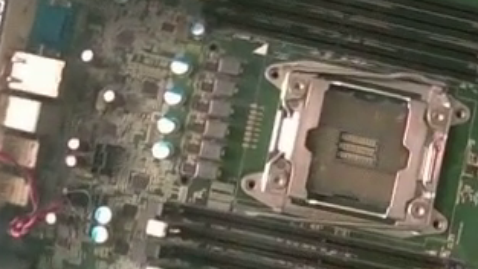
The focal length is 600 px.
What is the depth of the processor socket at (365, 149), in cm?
29.8
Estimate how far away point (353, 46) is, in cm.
30.0
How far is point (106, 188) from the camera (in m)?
0.298
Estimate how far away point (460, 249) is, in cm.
30.4
